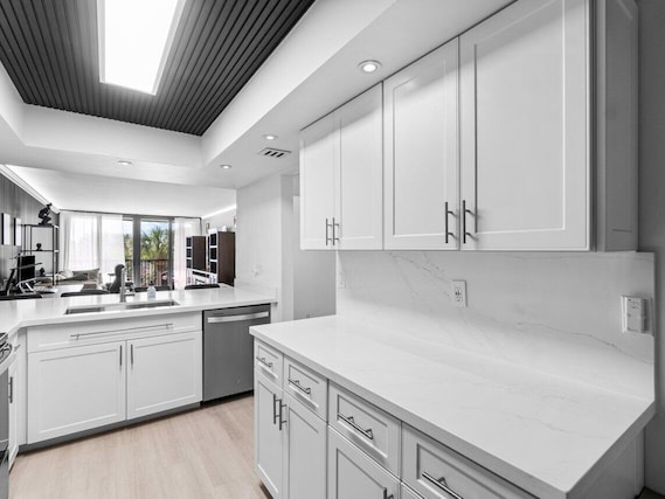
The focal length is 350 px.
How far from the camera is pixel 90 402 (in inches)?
98.5

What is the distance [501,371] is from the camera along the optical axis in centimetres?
130

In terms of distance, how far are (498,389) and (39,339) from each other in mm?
2752

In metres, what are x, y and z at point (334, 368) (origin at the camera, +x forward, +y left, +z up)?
(1.33, -0.01, -0.45)

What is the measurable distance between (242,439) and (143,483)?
64 centimetres

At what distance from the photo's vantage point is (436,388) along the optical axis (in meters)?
1.15

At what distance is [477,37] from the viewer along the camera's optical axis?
46.4 inches

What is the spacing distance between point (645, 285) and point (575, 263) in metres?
0.19

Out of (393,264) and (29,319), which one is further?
(29,319)

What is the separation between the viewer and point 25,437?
2.29m

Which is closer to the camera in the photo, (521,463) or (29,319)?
(521,463)

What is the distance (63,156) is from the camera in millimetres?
2790

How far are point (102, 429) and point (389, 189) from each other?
271 cm

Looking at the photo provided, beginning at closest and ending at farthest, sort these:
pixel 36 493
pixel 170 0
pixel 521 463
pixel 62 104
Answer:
pixel 521 463 < pixel 170 0 < pixel 36 493 < pixel 62 104

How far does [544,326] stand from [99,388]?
9.33 ft

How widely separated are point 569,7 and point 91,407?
334 cm

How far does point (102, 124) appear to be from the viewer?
2780mm

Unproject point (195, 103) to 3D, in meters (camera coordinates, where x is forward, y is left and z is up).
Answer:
(2.54, 0.99, 1.05)

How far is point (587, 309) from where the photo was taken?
114 cm

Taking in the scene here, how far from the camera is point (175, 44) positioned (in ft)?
6.00

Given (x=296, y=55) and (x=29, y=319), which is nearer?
(x=296, y=55)

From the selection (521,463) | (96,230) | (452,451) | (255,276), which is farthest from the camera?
(96,230)

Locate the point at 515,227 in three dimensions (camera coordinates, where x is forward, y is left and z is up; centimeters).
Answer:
(105, -55, 7)
